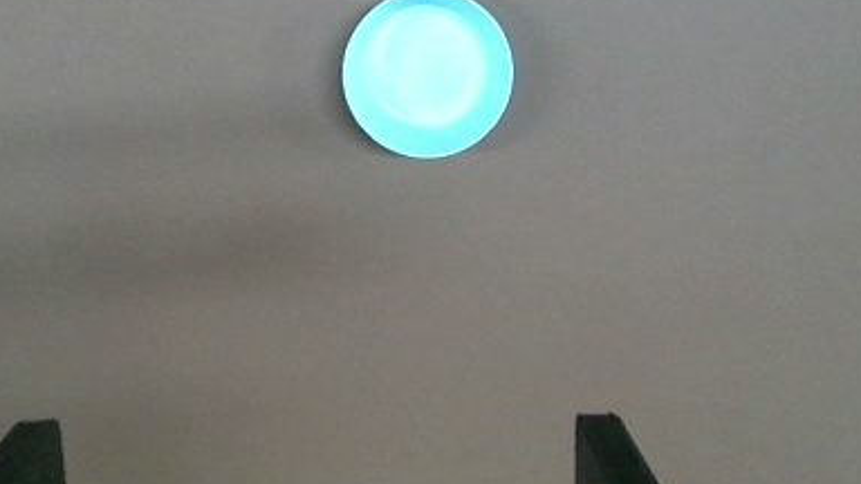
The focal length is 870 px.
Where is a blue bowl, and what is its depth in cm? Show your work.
Position in the image: (429, 54)
Edge pixels: (344, 73), (512, 73)
Apparent span = 512 - 344 = 168 px
True span ≈ 12.0 cm
Depth = focal length * true span / apparent span = 870 * 12.0 / 168 = 62.1 cm
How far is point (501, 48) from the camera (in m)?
0.617
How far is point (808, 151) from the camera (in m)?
0.655
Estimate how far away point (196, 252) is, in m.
0.679
